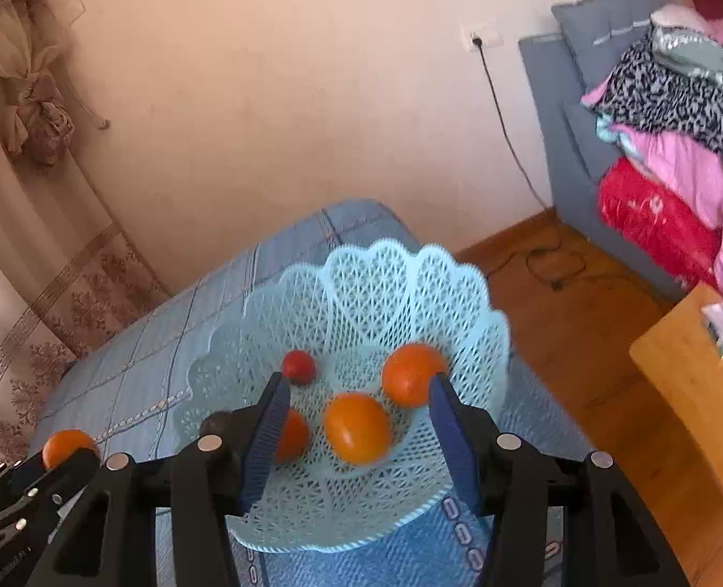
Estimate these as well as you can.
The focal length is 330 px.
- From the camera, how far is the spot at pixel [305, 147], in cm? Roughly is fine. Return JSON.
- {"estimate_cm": 102}
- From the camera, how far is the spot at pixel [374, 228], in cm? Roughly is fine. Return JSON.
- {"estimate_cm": 38}
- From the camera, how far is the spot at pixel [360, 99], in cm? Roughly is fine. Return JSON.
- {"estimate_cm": 97}
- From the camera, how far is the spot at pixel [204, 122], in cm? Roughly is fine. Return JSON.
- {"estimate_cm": 89}
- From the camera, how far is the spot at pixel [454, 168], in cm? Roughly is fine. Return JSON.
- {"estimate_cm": 117}
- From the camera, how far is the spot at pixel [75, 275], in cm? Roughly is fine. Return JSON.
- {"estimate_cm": 66}
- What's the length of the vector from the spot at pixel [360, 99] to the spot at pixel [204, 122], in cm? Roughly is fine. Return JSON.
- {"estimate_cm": 53}
